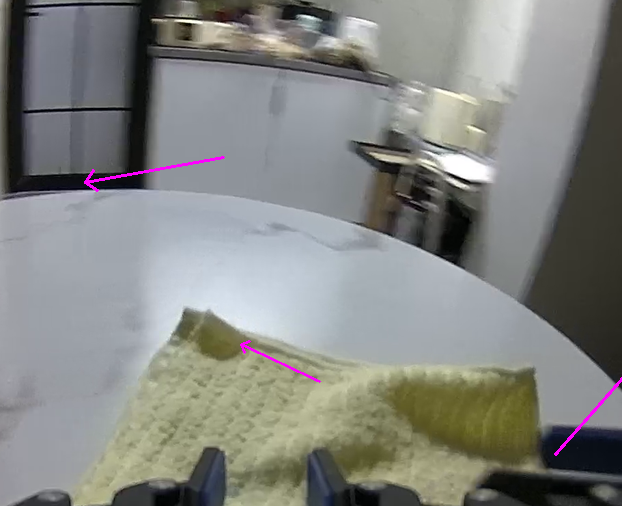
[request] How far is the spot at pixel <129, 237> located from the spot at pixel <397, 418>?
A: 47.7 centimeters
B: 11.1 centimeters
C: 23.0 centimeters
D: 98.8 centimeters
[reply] C
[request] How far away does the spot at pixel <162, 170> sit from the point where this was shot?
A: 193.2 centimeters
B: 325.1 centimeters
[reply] A
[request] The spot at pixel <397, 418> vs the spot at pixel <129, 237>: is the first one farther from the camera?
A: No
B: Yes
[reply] A
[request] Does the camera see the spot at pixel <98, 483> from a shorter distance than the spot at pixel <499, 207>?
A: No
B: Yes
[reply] B
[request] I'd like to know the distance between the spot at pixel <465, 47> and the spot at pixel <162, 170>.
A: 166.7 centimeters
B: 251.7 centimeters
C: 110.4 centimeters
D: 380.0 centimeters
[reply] A
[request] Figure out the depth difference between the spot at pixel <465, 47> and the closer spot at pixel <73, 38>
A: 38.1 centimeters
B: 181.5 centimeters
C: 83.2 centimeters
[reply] A
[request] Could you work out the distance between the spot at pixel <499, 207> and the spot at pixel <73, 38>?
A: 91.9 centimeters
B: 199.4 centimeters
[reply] B
